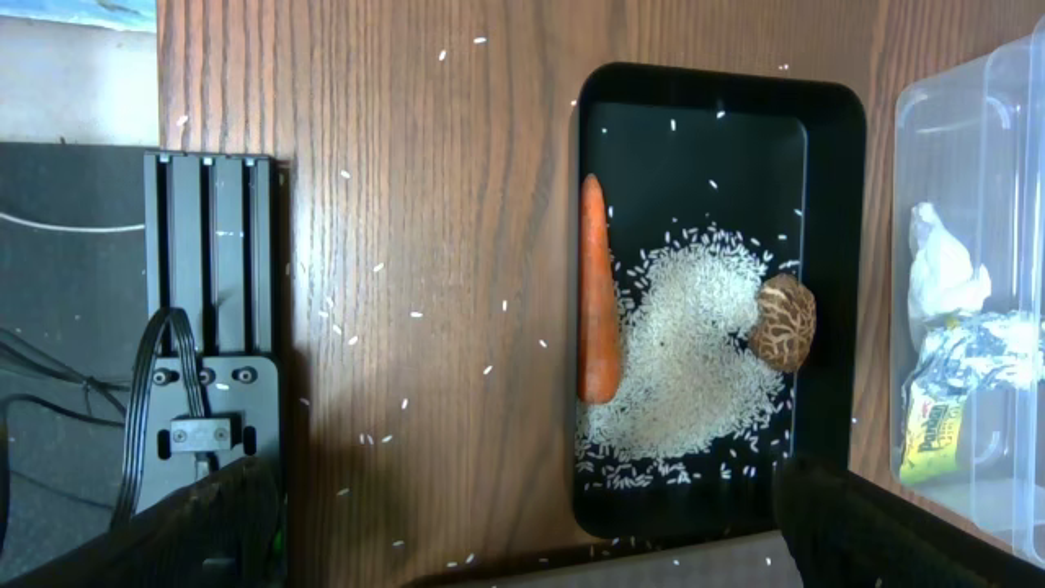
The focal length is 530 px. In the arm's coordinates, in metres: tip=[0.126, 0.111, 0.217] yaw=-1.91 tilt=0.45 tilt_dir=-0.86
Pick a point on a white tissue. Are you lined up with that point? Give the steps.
White tissue: pixel (949, 291)
Where the gripper would land: (437, 325)
Error right in the picture ≈ 0.346 m
Error up in the picture ≈ 0.020 m
Picture right, in the arm's axes = (cos(yaw), sin(yaw)) = (cos(-1.91), sin(-1.91)) = (-0.333, -0.943)
Picture up, in the arm's axes = (-sin(yaw), cos(yaw)) = (0.943, -0.333)
Move = error right · picture right + error up · picture up = 0.346 · (-0.333, -0.943) + 0.020 · (0.943, -0.333) = (-0.096, -0.333) m
Goal = tip + move = (0.126, 0.111) + (-0.096, -0.333) = (0.030, -0.222) m
Distance to move = √((-0.096)² + (-0.333)²) = 0.347 m
Lined up (within 0.02 m)? 0.347 ≥ 0.02, so no
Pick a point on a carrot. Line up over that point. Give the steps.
Carrot: pixel (600, 332)
Where the gripper would land: (437, 325)
Error right in the picture ≈ 0.091 m
Error up in the picture ≈ -0.002 m
Picture right, in the arm's axes = (cos(yaw), sin(yaw)) = (cos(-1.91), sin(-1.91)) = (-0.333, -0.943)
Picture up, in the arm's axes = (-sin(yaw), cos(yaw)) = (0.943, -0.333)
Move = error right · picture right + error up · picture up = 0.091 · (-0.333, -0.943) + (-0.002) · (0.943, -0.333) = (-0.032, -0.085) m
Goal = tip + move = (0.126, 0.111) + (-0.032, -0.085) = (0.094, 0.026) m
Distance to move = √((-0.032)² + (-0.085)²) = 0.091 m
Lined up already (within 0.02 m)? 0.091 ≥ 0.02, so no
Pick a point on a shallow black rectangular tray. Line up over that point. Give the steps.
Shallow black rectangular tray: pixel (778, 152)
Where the gripper would land: (437, 325)
Error right in the picture ≈ 0.223 m
Error up in the picture ≈ 0.111 m
Picture right, in the arm's axes = (cos(yaw), sin(yaw)) = (cos(-1.91), sin(-1.91)) = (-0.333, -0.943)
Picture up, in the arm's axes = (-sin(yaw), cos(yaw)) = (0.943, -0.333)
Move = error right · picture right + error up · picture up = 0.223 · (-0.333, -0.943) + 0.111 · (0.943, -0.333) = (0.030, -0.247) m
Goal = tip + move = (0.126, 0.111) + (0.030, -0.247) = (0.156, -0.136) m
Distance to move = √(0.030² + (-0.247)²) = 0.249 m
Lined up already (within 0.02 m)? 0.249 ≥ 0.02, so no
